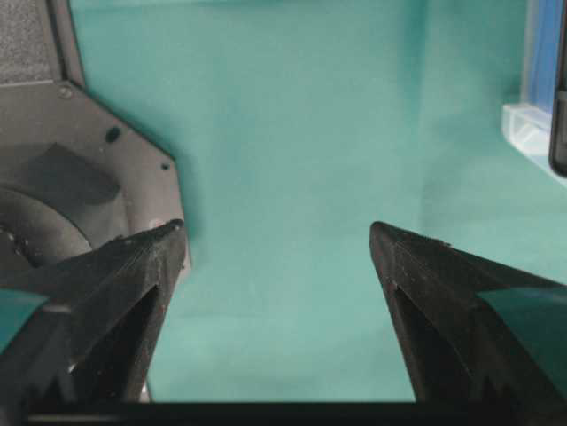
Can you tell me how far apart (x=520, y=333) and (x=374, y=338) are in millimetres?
417

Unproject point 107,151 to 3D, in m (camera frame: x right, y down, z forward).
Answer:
(-0.117, -0.040, 0.395)

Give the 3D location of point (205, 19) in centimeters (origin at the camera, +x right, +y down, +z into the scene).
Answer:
(-4.6, -12.8, 38.2)

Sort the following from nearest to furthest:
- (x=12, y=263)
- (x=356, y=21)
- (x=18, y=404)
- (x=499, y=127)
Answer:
(x=18, y=404)
(x=12, y=263)
(x=356, y=21)
(x=499, y=127)

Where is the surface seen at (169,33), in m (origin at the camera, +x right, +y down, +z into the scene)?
(-0.071, -0.120, 0.385)

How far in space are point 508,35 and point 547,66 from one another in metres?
0.035

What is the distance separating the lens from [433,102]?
0.412 meters

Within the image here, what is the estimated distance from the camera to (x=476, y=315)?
95 mm

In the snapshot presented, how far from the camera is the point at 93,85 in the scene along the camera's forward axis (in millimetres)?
396

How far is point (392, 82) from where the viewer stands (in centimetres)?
40.5

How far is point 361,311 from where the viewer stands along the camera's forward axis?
48.2 cm

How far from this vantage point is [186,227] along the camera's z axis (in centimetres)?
44.4

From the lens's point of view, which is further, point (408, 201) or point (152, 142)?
point (408, 201)

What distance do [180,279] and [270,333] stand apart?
95mm

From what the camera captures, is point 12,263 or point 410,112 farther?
point 410,112

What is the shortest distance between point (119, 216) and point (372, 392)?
28.2 centimetres

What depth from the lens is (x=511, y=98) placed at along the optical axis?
414 millimetres

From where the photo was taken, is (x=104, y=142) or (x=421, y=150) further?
(x=421, y=150)

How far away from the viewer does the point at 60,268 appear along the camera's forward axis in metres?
0.117

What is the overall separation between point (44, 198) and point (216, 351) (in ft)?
0.684

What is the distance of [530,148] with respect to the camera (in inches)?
15.60

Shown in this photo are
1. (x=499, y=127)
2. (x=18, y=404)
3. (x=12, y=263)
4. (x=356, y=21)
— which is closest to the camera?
(x=18, y=404)

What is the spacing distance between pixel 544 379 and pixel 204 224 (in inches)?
14.66
